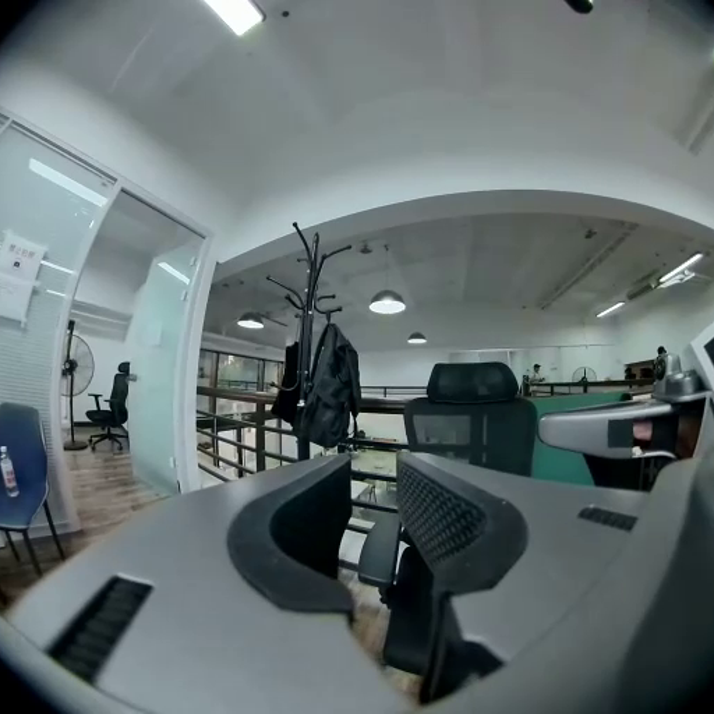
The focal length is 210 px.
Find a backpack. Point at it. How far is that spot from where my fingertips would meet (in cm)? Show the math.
Where the fingertips would meet: pixel (391, 449), depth: about 11.0 cm
Backpack: pixel (324, 420), depth: about 62.7 cm
Ahead = object depth - fingertip depth = 62.7 - 11.0 = 51.7 cm
Right of the fingertips: about -17.1 cm
Down from the fingertips: about 15.6 cm
Straight-line distance = sqrt(ahead^2 + right^2 + down^2) = sqrt(51.7^2 + (-17.1)^2 + 15.6^2) = 56.6 cm
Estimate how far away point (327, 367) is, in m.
0.683
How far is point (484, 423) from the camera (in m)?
0.719
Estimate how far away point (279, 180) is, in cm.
160.6
